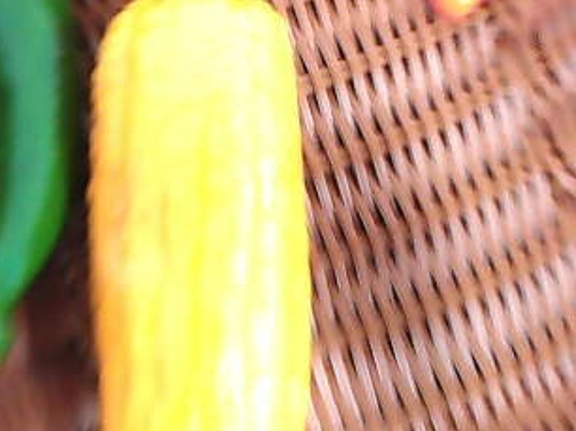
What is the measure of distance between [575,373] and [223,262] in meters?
0.103

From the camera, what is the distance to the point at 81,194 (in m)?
0.197

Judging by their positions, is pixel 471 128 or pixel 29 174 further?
pixel 471 128

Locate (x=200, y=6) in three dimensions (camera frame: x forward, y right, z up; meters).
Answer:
(0.178, -0.018, 0.043)

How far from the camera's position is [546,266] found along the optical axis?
22.0cm

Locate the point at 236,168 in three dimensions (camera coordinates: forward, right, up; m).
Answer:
(0.169, -0.010, 0.009)

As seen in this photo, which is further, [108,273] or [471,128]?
[471,128]

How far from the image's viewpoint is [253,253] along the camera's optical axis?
0.167 m

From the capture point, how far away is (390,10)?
225mm

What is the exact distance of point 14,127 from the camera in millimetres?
190

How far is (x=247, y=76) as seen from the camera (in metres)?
0.174

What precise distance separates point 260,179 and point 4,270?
0.179ft

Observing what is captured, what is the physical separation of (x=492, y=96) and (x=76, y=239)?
4.40 inches

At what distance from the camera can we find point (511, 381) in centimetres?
21.4

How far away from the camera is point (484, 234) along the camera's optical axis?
21.9cm

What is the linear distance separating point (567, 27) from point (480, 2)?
2.3cm
